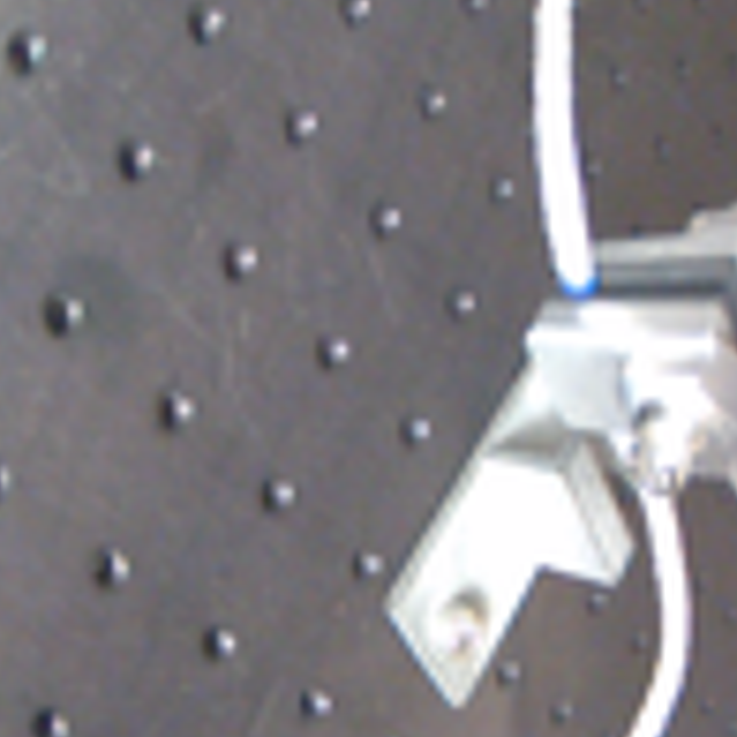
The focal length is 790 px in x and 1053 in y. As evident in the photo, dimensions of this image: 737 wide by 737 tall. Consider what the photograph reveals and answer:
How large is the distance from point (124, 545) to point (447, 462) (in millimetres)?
75

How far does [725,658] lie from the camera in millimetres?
249

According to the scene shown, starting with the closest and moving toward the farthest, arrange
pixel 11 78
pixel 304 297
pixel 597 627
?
1. pixel 11 78
2. pixel 304 297
3. pixel 597 627

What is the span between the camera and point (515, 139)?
0.617 feet

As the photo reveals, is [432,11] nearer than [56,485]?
No

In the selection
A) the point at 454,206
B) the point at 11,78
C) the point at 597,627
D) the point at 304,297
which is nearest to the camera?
the point at 11,78

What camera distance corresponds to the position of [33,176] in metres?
0.126

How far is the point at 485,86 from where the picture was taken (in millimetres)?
183

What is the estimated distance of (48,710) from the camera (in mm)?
131

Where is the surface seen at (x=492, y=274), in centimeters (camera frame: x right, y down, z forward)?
(2.9, -1.7, 18.4)

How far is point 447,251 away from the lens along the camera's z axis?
177mm

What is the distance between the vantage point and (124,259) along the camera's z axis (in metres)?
0.136

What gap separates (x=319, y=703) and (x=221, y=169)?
8.5 cm

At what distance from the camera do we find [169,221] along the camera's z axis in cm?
14.1

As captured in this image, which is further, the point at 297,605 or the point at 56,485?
the point at 297,605

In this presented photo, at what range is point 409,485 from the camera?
17.2 centimetres

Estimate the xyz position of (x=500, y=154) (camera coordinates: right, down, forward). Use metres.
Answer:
(0.032, -0.039, 0.185)

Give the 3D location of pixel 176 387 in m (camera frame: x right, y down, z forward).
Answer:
(-0.035, 0.003, 0.142)

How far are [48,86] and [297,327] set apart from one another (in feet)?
0.194

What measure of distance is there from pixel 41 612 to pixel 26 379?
3.0 cm

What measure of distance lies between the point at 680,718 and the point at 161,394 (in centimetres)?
18.6

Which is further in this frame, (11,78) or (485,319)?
(485,319)

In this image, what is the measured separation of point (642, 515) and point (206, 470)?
134 mm
